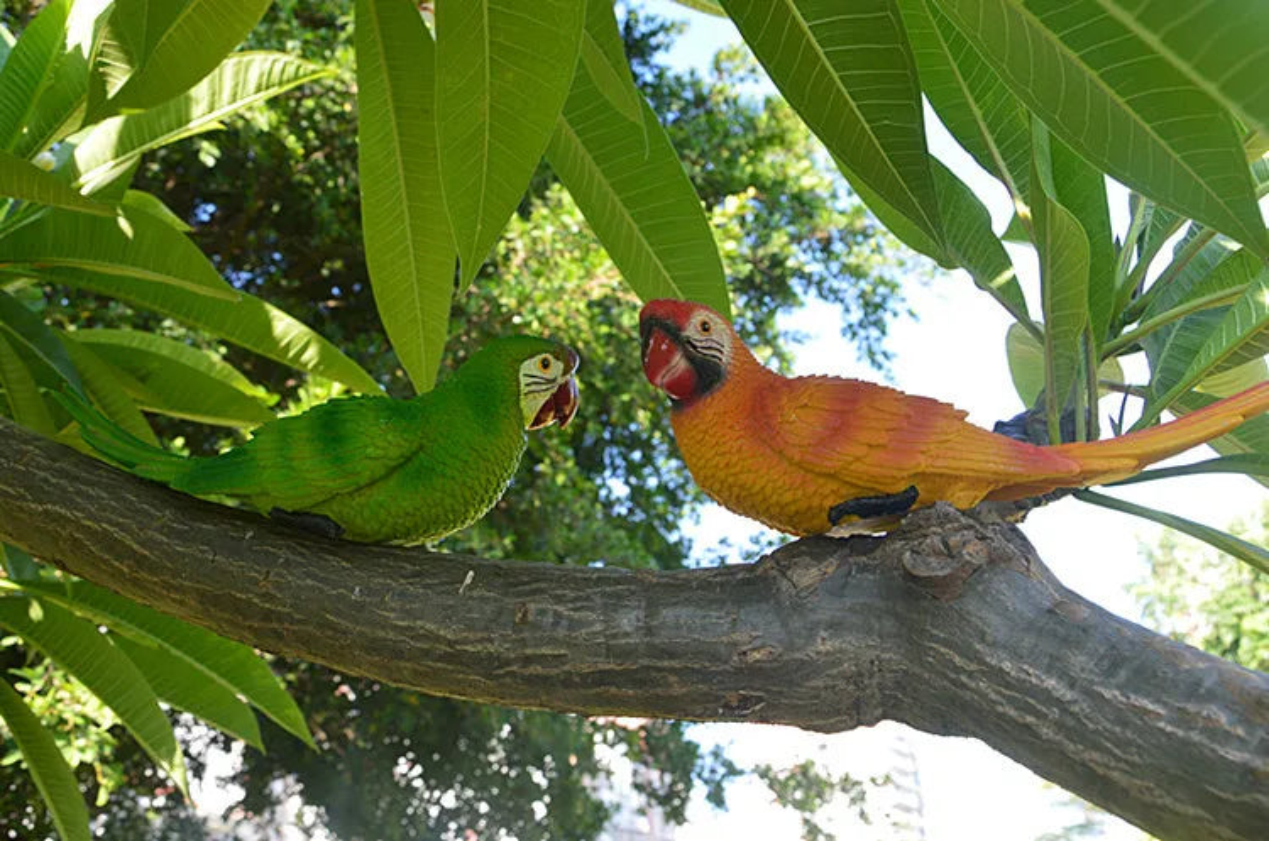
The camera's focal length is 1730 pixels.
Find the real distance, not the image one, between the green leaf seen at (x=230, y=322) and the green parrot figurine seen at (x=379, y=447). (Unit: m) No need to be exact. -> approx. 0.35 m
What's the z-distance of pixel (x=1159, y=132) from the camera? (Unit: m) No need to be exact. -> approx. 0.67 m
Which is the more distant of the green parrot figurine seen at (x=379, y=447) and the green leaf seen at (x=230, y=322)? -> the green leaf
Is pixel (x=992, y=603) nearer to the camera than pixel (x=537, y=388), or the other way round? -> pixel (x=992, y=603)
